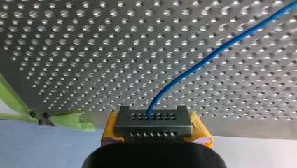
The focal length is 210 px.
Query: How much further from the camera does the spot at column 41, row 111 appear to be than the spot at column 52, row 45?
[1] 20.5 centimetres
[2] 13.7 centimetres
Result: [2] 13.7 centimetres
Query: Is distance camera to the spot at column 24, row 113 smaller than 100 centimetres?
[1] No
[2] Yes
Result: [2] Yes
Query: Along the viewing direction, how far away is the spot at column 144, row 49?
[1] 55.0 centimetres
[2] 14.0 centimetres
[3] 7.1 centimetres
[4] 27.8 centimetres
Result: [4] 27.8 centimetres
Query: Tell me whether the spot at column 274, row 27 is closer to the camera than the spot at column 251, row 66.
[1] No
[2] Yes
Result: [2] Yes
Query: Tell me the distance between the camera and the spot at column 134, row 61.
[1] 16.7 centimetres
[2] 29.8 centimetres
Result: [2] 29.8 centimetres
